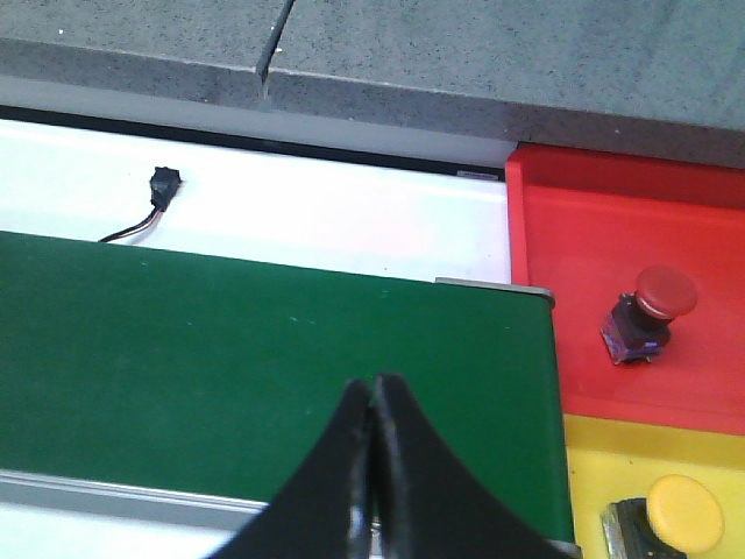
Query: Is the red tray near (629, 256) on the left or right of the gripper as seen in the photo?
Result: right
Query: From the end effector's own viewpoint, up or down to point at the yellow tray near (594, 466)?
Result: down
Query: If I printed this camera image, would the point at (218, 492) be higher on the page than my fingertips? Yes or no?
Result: no
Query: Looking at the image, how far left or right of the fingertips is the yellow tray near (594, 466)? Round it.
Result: 14 centimeters right
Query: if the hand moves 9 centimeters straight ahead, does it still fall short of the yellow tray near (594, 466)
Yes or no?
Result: yes
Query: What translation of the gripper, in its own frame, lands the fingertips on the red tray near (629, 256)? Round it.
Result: 21 centimeters right, 9 centimeters down, 36 centimeters forward
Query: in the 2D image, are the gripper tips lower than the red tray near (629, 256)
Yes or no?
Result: yes
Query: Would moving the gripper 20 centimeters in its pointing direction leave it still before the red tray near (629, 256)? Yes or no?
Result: yes
